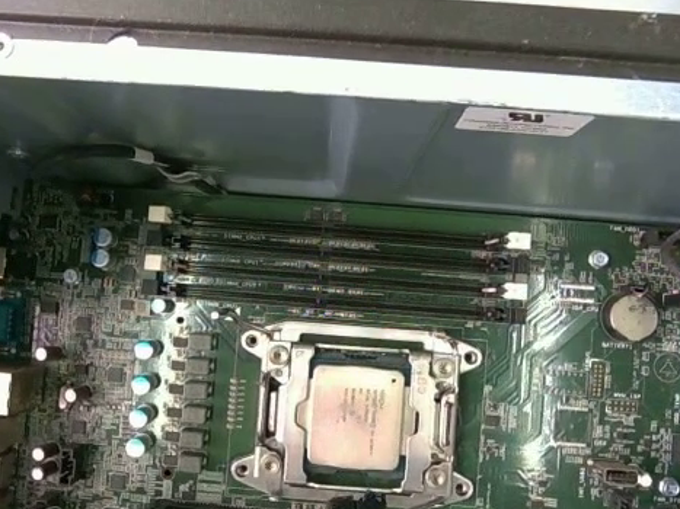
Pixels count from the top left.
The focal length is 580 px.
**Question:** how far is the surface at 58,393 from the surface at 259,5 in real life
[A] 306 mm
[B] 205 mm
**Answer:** B

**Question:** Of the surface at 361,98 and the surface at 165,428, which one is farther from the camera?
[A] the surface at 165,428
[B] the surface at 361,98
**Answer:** A

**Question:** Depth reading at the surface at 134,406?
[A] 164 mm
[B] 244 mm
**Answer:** B

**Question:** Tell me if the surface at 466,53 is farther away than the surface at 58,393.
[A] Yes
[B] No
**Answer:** B

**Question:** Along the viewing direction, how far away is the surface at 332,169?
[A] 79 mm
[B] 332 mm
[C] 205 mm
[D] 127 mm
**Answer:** C

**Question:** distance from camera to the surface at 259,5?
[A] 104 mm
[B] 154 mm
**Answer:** A

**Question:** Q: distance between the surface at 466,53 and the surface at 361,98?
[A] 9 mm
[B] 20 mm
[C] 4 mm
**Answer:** B

